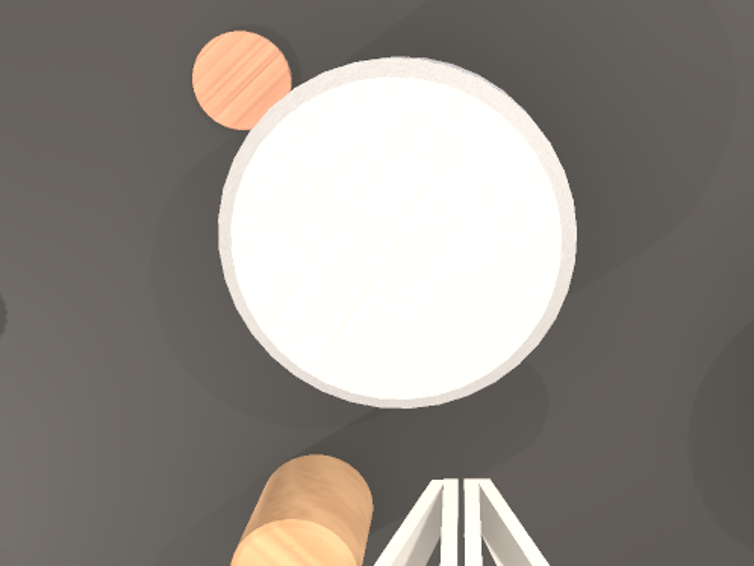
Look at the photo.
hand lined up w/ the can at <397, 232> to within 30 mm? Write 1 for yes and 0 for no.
1
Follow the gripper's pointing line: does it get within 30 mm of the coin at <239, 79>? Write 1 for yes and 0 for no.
0
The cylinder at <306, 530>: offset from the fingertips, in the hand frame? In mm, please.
Shift 38 mm to the left, 67 mm down and 106 mm forward.
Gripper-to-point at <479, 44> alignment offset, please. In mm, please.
Approximately 5 mm to the right and 49 mm up.
